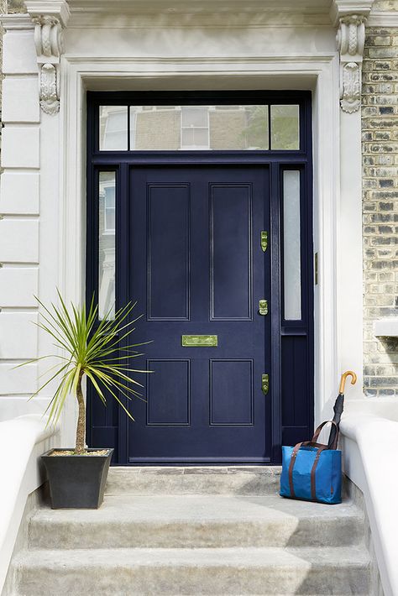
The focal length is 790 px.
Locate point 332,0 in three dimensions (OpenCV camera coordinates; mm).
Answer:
(922, -2050, 5449)

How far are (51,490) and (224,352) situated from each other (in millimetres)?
1669

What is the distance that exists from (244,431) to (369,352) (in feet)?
3.56

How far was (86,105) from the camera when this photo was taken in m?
5.95

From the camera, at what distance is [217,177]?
5.92 meters

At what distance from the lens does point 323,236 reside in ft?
18.3

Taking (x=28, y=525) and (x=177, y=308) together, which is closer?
(x=28, y=525)

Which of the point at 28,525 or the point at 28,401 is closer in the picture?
the point at 28,525

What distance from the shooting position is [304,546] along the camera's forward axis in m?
4.59

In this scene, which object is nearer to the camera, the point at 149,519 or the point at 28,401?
the point at 149,519

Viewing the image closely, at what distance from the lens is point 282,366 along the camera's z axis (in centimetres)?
586

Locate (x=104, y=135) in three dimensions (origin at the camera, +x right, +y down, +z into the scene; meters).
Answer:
(-0.71, -1.23, 5.97)

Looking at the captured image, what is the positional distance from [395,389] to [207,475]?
1.45 m

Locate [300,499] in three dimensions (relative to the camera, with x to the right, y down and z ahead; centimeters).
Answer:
(65, 129, 508)

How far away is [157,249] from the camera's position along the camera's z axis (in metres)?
5.90

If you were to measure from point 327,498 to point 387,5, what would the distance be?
3.48 m

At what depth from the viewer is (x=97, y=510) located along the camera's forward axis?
15.8ft

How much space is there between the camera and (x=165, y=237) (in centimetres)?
591

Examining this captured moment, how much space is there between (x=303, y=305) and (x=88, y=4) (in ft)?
8.68

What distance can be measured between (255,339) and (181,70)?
6.64ft

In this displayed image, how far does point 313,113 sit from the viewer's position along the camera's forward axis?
5855 mm
